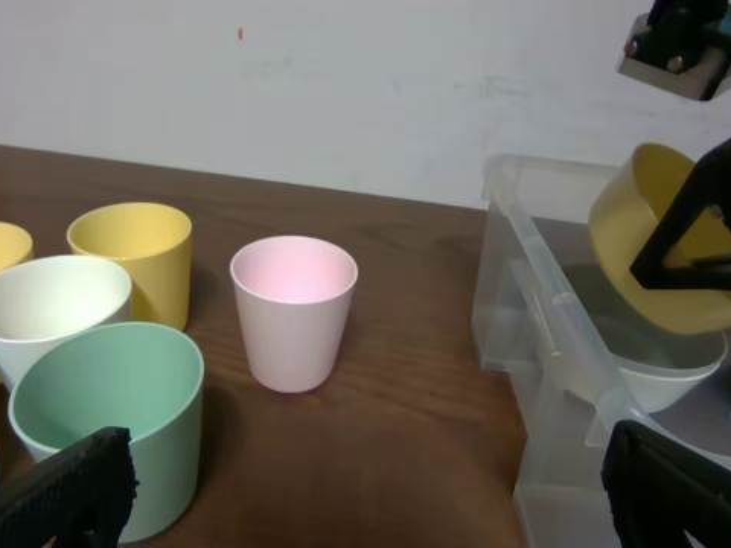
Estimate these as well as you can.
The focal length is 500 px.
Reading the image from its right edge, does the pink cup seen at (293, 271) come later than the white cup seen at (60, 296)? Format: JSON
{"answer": "no"}
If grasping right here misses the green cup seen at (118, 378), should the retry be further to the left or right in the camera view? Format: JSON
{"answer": "left"}
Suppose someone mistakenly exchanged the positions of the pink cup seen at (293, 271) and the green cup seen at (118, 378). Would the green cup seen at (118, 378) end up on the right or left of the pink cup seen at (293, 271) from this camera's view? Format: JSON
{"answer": "right"}
